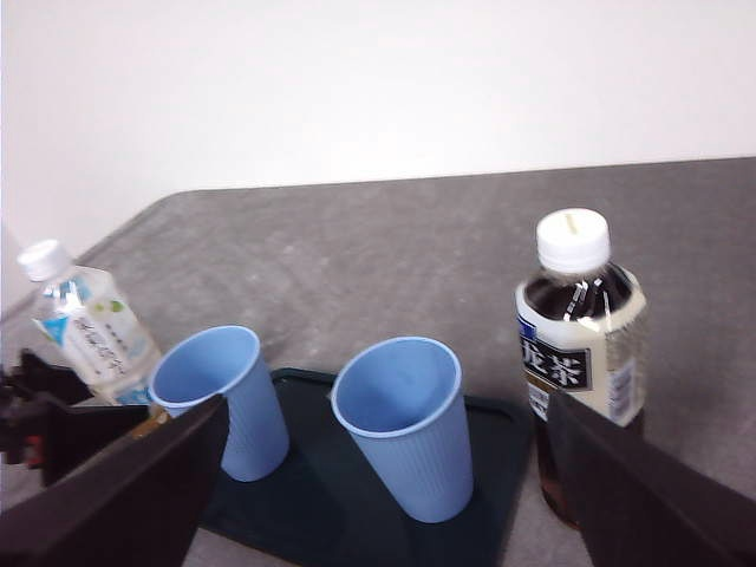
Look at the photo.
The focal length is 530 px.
> Does `assert z(the dark bottle @ column 579, row 367) >= z(the pale bottle @ column 89, row 332)` pass, with z the distance along the camera's optical axis?
(a) yes
(b) no
b
> Would telling the robot to swing its gripper leftward in the camera frame send it toward it or away from it, with respect to the pale bottle @ column 89, row 332?
(a) toward it
(b) away from it
a
> Suppose each object is pasted where the other one was. Is the pale bottle @ column 89, row 332 now to the right or left of the dark bottle @ column 579, row 367?
(a) left
(b) right
b
> Would the dark bottle @ column 579, row 367 need a longer hook than the pale bottle @ column 89, row 332 to pull it in to the camera?
(a) no
(b) yes
a
